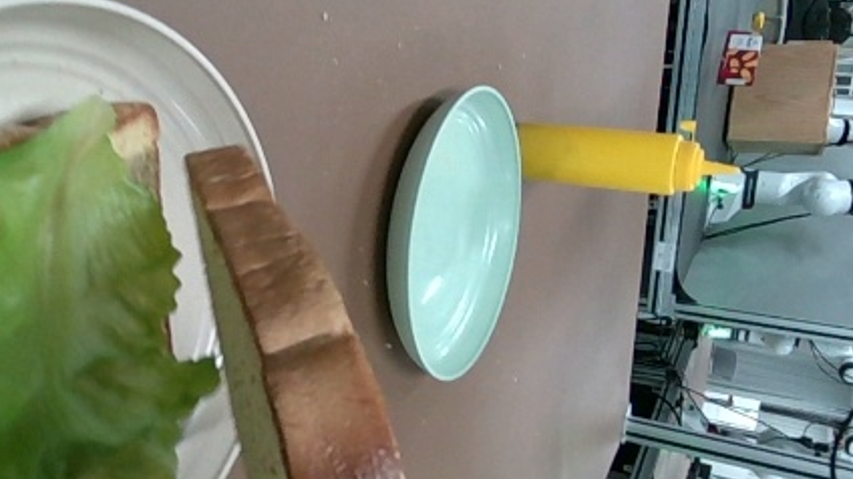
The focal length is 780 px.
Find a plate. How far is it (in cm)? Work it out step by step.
Position in the image: (455, 212)
Endpoints: (440, 377), (466, 92)
Apparent size = √((466 - 440)² + (377 - 92)²) = 286 px
Real size ≈ 19.3 cm
Depth = focal length · real size / apparent size = 780 · 19.3 / 286 = 52.6 cm
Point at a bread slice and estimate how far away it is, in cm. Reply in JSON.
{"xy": [316, 443], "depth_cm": 12.0}
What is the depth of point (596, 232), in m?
1.04
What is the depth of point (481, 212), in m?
0.59
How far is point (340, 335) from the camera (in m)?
0.13
